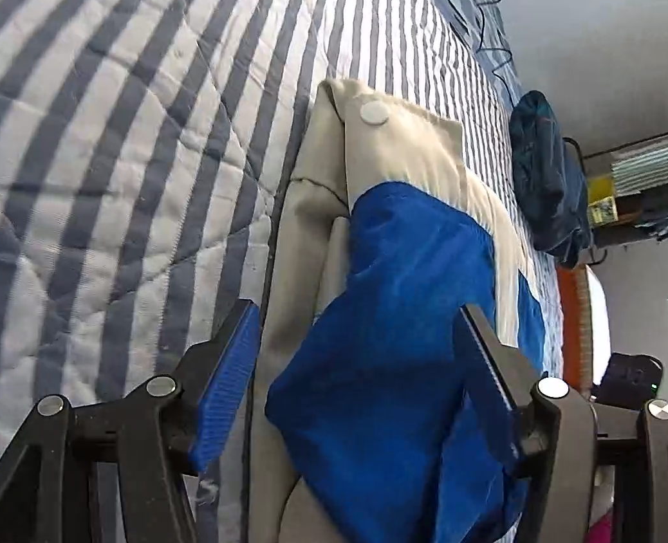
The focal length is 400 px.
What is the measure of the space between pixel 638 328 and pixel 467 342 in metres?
4.040

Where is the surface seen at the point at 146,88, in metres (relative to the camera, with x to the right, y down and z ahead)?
(-0.069, -0.063, 0.120)

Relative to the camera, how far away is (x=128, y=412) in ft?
0.226

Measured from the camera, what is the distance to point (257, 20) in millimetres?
165

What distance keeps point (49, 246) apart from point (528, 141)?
2.173 feet

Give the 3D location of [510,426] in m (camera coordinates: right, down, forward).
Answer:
(0.036, 0.034, 0.072)

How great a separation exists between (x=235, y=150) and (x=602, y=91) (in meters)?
2.604

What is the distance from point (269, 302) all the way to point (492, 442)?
10.3 cm

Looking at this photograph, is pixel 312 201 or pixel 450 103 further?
pixel 450 103

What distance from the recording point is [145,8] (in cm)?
11.7

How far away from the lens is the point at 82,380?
99mm

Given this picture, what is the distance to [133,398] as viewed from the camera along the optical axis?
7.3cm

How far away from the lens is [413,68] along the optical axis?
0.326 meters

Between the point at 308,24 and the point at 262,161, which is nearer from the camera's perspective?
the point at 262,161

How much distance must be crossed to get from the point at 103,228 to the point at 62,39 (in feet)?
0.219

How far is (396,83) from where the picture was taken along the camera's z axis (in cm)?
28.9

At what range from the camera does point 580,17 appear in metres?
1.391

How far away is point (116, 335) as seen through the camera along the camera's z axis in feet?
0.360

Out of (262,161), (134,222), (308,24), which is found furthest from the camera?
(308,24)

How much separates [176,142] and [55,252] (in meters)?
0.060

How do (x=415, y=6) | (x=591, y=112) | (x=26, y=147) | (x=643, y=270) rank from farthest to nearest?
(x=643, y=270)
(x=591, y=112)
(x=415, y=6)
(x=26, y=147)

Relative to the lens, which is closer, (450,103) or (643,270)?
(450,103)

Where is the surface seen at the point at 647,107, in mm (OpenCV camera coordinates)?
(2098, -1006, 1849)
